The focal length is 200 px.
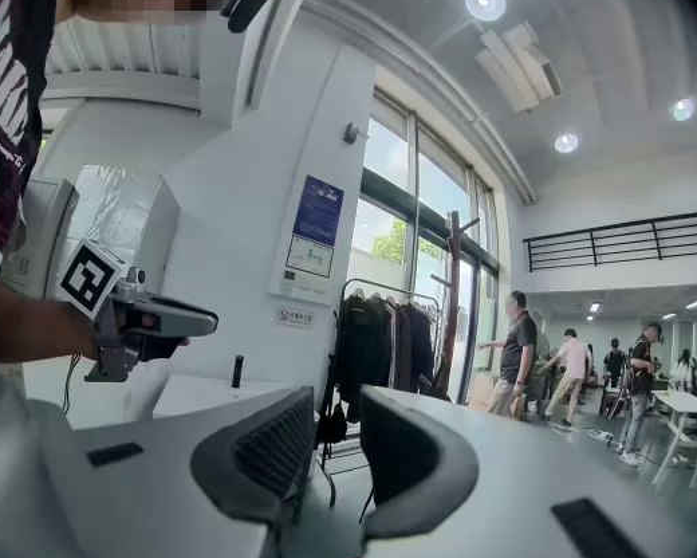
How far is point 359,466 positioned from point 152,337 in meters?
1.714

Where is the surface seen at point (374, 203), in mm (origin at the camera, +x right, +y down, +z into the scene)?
(278, -798, 2068)

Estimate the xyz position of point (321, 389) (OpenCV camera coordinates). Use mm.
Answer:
(-178, 740, 1232)

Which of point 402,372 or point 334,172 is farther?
point 334,172

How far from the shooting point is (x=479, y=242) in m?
3.243

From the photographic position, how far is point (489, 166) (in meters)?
3.396

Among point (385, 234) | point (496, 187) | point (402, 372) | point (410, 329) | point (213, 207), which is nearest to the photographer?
point (213, 207)

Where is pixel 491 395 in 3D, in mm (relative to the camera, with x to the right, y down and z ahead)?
(2039, 1598, 2288)

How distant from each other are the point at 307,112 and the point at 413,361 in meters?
2.067

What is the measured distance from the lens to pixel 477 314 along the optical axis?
9.689ft

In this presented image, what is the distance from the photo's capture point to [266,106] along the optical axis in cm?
119.7

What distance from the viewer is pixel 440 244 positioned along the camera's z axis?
264.5 centimetres

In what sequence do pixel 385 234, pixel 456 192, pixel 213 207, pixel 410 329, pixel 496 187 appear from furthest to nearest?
1. pixel 496 187
2. pixel 456 192
3. pixel 385 234
4. pixel 410 329
5. pixel 213 207

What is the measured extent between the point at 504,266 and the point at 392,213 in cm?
294.2

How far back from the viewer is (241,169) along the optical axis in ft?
3.607

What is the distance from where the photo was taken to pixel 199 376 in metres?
0.885

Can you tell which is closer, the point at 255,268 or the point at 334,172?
the point at 255,268

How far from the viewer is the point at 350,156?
1517 millimetres

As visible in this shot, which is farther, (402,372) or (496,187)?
(496,187)

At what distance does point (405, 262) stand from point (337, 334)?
1281 millimetres

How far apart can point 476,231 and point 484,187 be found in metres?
1.614

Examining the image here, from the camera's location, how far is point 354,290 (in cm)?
141.8

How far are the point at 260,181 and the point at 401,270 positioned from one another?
5.316ft
